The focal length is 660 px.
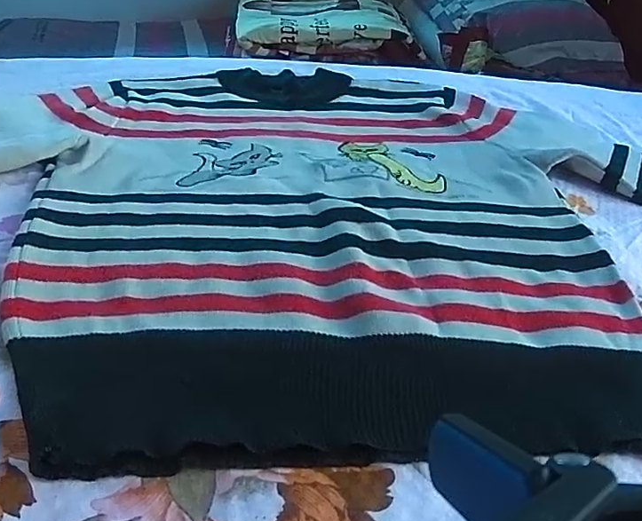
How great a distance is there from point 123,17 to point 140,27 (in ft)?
0.43

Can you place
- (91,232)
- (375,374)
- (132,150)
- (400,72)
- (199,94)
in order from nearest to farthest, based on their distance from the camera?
(375,374) → (91,232) → (132,150) → (199,94) → (400,72)

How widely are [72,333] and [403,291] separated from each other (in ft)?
0.67

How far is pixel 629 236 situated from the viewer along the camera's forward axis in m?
0.53

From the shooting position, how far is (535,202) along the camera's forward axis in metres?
0.54

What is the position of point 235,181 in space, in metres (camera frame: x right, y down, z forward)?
(-0.067, -0.063, 0.517)

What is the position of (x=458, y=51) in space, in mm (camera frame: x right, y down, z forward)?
(381, -552, 1680)

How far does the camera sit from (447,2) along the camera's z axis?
5.971ft

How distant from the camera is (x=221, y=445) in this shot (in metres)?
0.29

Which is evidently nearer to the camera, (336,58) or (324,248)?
(324,248)

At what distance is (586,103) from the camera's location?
2.733ft

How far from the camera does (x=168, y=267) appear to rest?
0.41m

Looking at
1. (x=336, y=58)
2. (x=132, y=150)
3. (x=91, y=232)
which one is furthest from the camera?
(x=336, y=58)

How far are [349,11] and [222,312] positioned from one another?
4.798 feet

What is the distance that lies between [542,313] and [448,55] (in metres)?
1.41

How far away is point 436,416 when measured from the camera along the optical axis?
326mm

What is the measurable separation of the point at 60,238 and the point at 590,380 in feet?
1.14

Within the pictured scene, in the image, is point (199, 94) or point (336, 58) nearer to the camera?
point (199, 94)

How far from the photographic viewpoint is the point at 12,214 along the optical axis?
1.443ft

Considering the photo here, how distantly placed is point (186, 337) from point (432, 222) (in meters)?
0.23

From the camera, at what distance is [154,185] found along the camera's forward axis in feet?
1.64

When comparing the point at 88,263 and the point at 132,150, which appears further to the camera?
the point at 132,150

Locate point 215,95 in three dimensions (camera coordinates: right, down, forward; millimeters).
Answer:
(-110, -177, 682)
